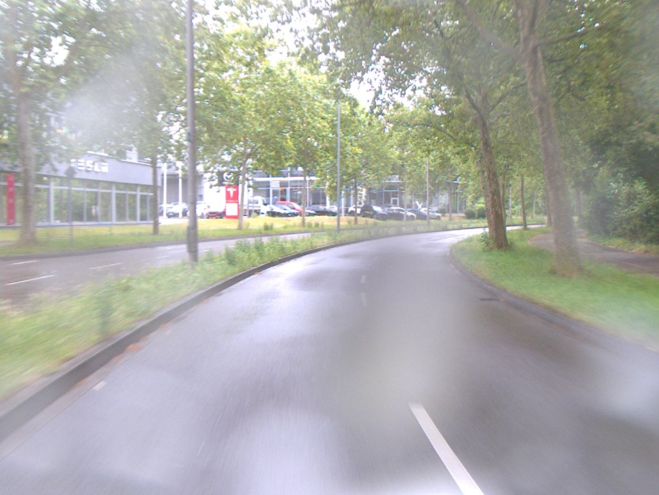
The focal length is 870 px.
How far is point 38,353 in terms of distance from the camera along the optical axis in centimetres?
779

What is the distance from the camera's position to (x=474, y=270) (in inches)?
976

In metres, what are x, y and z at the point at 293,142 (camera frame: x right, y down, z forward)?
(-3.07, -8.47, 73.95)

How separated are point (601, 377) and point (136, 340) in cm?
512

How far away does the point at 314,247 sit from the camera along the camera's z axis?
129ft

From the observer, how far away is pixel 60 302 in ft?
37.3

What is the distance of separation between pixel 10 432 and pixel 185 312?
7704 mm

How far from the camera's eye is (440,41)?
31.4m

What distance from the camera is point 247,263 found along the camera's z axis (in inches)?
949

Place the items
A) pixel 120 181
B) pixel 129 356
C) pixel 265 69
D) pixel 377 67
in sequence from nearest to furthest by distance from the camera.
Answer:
pixel 129 356, pixel 377 67, pixel 265 69, pixel 120 181

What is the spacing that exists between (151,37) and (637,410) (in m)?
30.6

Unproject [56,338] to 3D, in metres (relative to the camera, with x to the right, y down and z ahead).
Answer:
(-2.70, 0.86, 8.59)

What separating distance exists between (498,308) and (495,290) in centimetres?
384

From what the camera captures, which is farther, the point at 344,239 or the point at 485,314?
the point at 344,239

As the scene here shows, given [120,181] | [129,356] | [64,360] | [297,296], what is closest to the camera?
[64,360]

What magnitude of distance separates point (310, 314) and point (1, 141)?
30335 millimetres

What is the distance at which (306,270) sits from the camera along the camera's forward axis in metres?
24.8

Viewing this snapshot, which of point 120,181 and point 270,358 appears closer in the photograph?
point 270,358

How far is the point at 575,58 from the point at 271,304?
11910 mm

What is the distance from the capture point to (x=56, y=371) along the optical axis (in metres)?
7.32

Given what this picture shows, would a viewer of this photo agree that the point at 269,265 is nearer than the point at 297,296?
No

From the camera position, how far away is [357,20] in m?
26.0

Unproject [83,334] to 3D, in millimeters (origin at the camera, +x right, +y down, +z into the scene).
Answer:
(-2624, 887, 9251)
